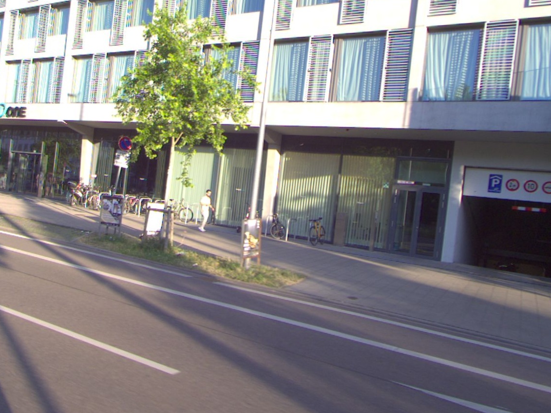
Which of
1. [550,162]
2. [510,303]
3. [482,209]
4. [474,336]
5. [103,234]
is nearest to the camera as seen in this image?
[474,336]

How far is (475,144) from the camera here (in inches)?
697

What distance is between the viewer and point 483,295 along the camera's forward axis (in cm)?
1203

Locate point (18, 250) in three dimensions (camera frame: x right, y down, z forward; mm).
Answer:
(-5779, 951, 10220)

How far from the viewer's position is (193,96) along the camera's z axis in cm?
1205

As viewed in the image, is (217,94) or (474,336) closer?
(474,336)

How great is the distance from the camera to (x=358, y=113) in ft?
56.3

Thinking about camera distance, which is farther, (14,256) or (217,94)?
(217,94)

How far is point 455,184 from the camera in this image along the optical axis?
58.8 ft

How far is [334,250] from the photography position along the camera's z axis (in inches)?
681

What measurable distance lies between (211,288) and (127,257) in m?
3.60

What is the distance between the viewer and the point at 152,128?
1226cm

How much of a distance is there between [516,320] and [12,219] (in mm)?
15488

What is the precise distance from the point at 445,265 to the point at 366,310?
8.69 metres

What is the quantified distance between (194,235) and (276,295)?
8159 millimetres

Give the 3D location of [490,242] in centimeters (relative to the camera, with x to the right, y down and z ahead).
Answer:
(1423, 235, 3435)

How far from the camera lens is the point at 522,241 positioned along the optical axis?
33.6 meters

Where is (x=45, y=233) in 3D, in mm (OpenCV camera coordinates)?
(-7060, 799, 14005)

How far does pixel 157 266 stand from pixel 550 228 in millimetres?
29697

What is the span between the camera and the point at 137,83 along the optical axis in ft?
41.3

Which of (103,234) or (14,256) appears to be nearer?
(14,256)

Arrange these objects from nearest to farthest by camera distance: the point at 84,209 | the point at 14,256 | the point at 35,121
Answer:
the point at 14,256 < the point at 84,209 < the point at 35,121

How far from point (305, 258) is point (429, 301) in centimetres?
472
